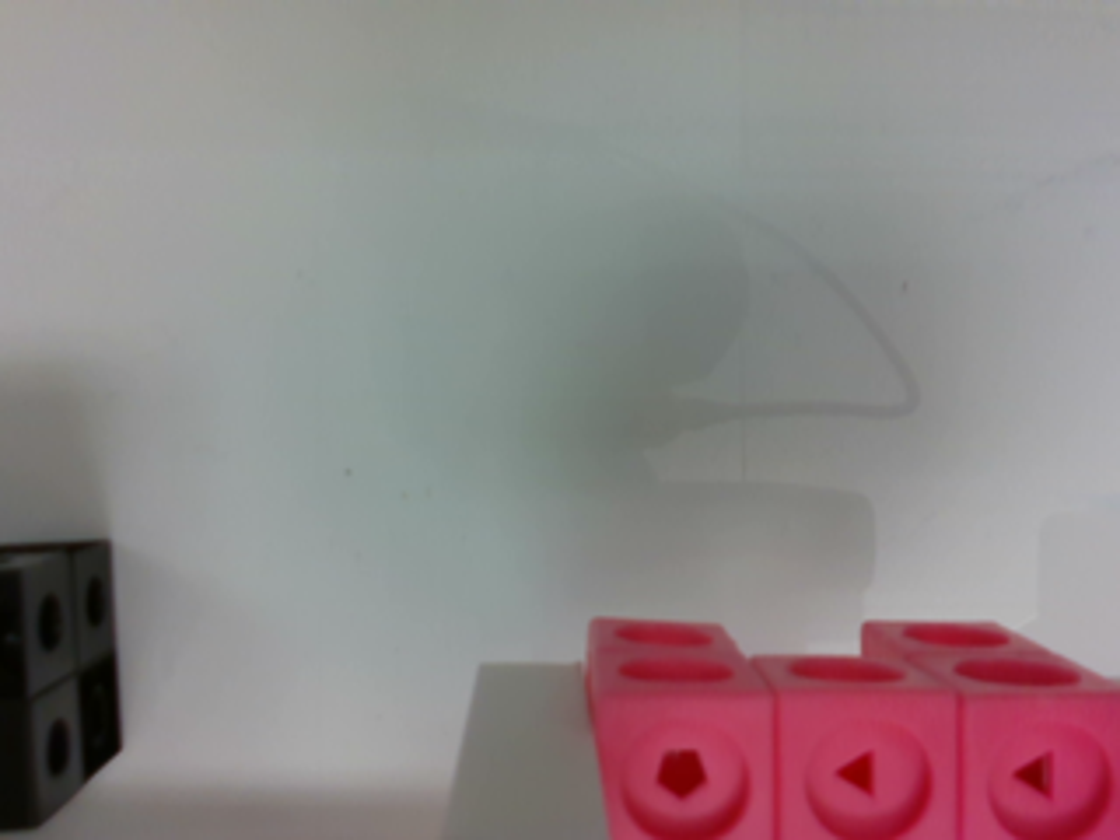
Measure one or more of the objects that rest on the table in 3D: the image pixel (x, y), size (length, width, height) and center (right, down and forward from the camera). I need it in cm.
- black cube block: [99, 691], [1.6, 0.2, 1.5], [-7.7, 4.9, 18.4] cm

